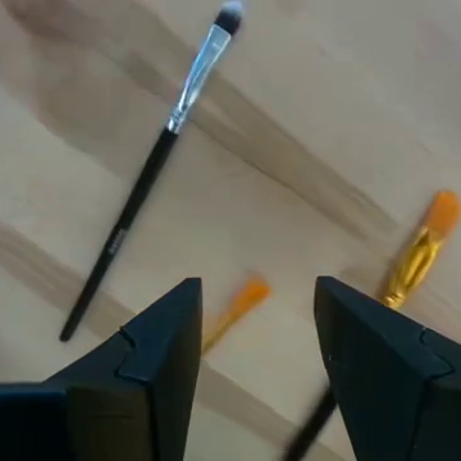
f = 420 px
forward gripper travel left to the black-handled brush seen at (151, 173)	2.7 inches
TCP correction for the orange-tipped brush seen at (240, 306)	0.2 inches to the left and 1.6 inches down
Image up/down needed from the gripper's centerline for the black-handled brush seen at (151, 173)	up
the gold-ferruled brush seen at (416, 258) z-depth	6.7 inches
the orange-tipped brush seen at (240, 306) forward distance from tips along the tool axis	2.5 inches
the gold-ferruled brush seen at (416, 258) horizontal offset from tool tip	2.7 inches to the right
